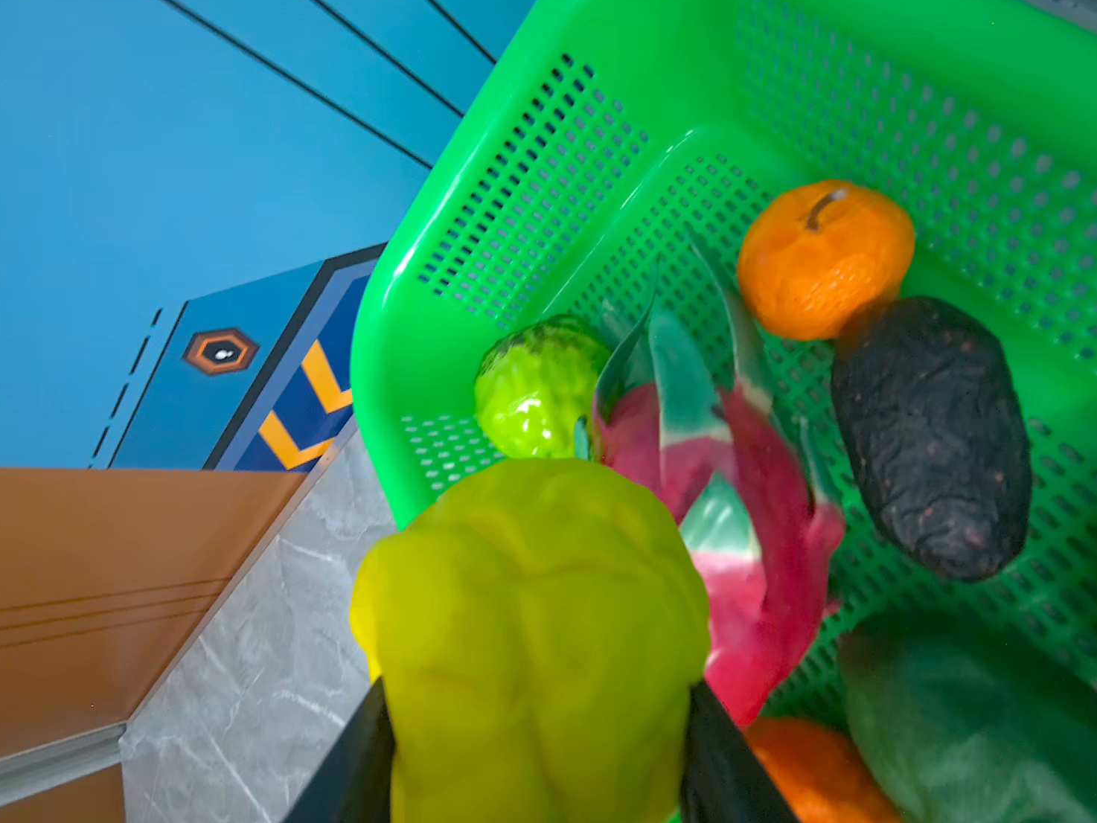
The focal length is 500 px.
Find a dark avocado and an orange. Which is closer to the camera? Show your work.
Dark avocado: pixel (926, 398), depth ≈ 16.0 cm
Orange: pixel (827, 252), depth ≈ 18.9 cm
Compare the depths: 16.0 < 18.9
Closer to the camera: dark avocado
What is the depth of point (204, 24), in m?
0.234
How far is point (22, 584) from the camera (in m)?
0.443
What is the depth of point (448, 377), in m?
0.302
